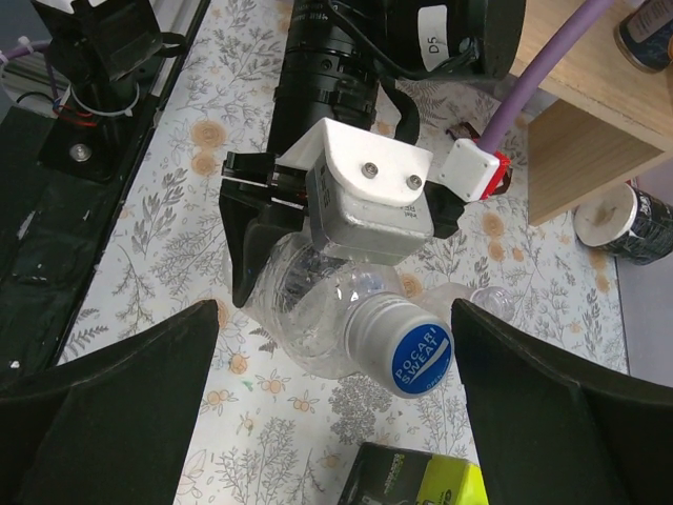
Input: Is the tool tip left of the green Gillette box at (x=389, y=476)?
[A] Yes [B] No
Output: [A] Yes
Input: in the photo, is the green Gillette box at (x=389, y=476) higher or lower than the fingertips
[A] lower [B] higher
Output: [A] lower
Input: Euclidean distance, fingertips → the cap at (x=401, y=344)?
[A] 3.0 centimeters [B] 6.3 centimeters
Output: [A] 3.0 centimeters
